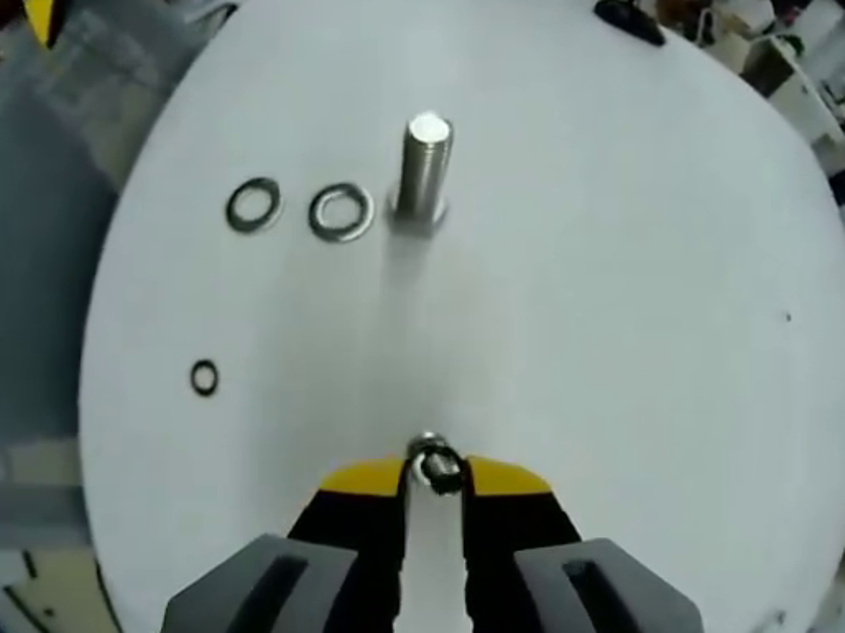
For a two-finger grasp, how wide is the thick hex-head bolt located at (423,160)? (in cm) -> 1.8 cm.
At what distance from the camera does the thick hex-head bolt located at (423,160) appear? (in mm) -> 124 mm.
